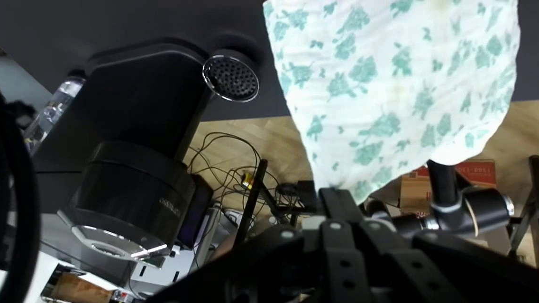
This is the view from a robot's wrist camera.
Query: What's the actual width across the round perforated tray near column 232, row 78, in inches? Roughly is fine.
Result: 4 inches
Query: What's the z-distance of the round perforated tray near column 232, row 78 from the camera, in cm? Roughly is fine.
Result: 54 centimeters
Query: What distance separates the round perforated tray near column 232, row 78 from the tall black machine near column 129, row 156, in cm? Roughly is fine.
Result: 21 centimeters
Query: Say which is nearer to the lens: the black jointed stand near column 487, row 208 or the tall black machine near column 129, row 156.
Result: the black jointed stand
